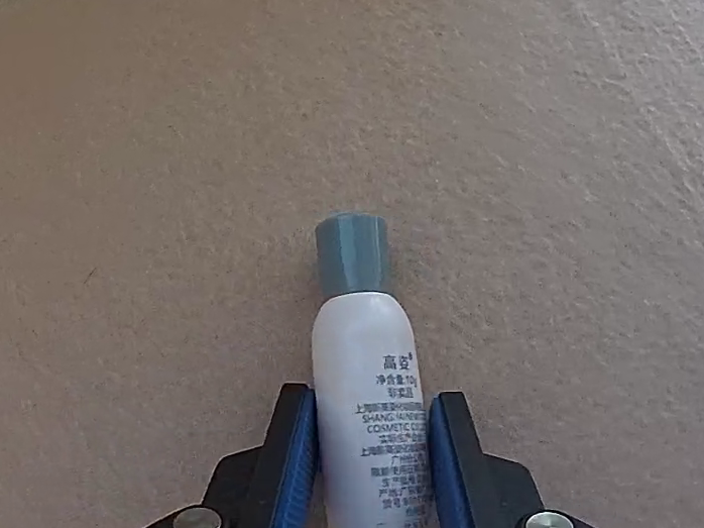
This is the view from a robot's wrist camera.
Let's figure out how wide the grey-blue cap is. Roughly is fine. 14 mm.
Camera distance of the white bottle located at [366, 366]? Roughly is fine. 111 mm.
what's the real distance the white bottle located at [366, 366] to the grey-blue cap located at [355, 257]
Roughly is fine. 23 mm.
